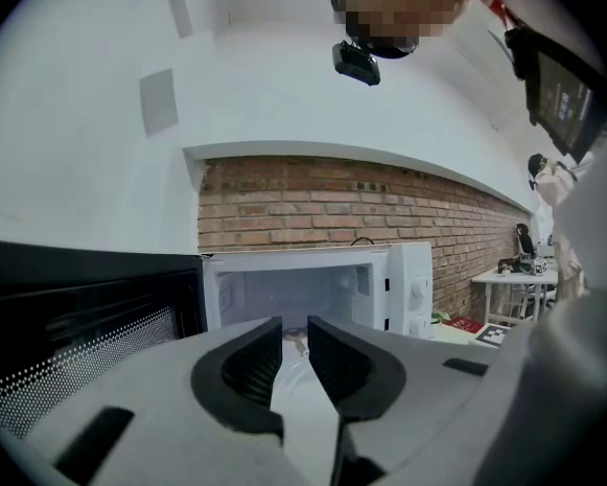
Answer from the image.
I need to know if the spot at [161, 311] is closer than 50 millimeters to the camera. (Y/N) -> N
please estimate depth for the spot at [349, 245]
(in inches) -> Roughly 26 inches from the viewpoint.
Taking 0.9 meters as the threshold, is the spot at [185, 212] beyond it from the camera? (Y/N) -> N
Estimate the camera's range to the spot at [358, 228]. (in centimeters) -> Estimated at 69 centimeters.
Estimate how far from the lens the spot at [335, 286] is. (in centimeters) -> About 46 centimeters from the camera.
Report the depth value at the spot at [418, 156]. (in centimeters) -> It's 62 centimeters away.
